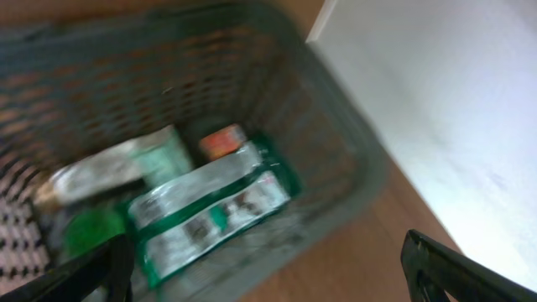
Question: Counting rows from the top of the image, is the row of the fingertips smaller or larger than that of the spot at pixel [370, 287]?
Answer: The row number is smaller for the fingertips.

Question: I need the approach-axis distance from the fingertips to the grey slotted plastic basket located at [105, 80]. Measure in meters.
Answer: To be level with the grey slotted plastic basket located at [105, 80], the gripper must still advance 0.255m.

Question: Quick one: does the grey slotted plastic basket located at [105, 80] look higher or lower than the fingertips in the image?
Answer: The grey slotted plastic basket located at [105, 80] is higher in the image.

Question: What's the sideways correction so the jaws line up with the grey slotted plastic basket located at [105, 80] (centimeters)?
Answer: Seen from the wrist camera, the grey slotted plastic basket located at [105, 80] is offset from the fingertips by 19.6cm to the left.

